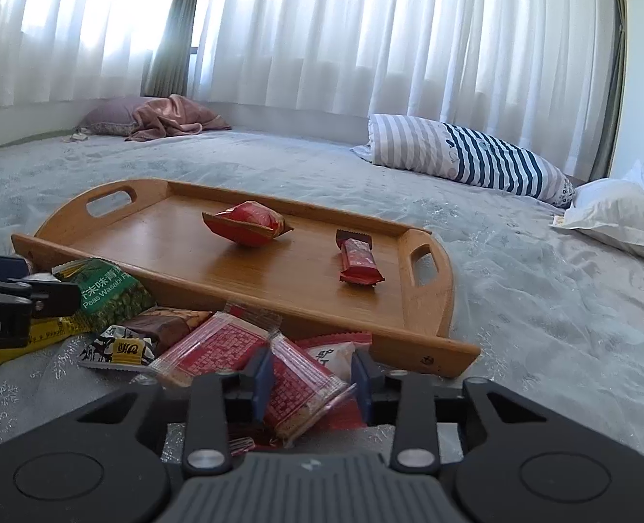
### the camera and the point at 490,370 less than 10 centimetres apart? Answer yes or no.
no

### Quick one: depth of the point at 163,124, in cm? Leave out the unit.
113.1

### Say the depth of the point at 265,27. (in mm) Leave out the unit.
1545

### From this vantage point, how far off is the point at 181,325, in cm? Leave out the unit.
18.6

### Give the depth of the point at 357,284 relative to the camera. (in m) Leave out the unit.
0.300

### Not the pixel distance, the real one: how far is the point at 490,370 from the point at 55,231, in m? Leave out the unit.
0.375

